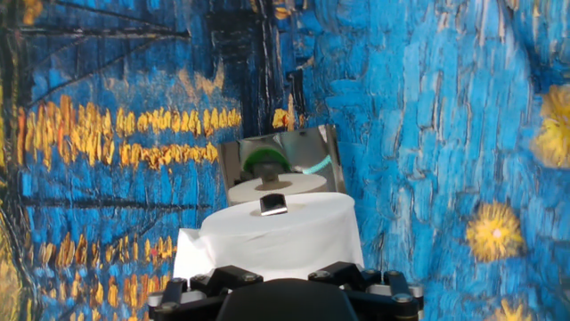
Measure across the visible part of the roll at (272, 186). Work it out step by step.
True size ≈ 8.4 cm
Opposite edges: (228, 193), (325, 179)
Size in pixels = √((325 - 228)² + (193 - 179)²) = 98 px
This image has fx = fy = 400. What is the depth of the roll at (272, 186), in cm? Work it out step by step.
Distance = focal length · true size / size in pixels = 400 · 8.4 / 98 = 34.3 cm
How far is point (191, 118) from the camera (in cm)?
34.5
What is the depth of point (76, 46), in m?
0.339
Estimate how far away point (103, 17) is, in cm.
33.5
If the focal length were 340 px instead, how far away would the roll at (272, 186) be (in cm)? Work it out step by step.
Distance = focal length · true size / size in pixels = 340 · 8.4 / 98 = 29.1 cm
